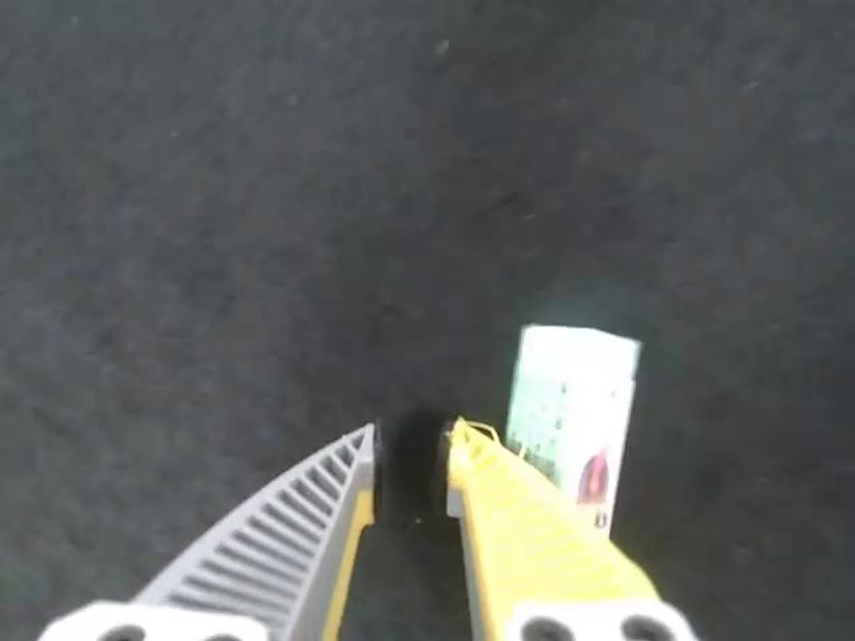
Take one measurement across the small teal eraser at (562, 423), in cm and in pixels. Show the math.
Real size ≈ 2.7 cm
Edge pixels: (508, 414), (625, 435)
Size in the image = sqrt((625 - 508)^2 + (435 - 414)^2) = 119 px
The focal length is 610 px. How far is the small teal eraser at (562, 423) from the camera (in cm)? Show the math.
Distance = focal length * real size / size in the image = 610 * 2.7 / 119 = 13.8 cm
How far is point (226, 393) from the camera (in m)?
0.14
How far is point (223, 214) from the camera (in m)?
0.14
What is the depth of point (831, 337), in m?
0.14
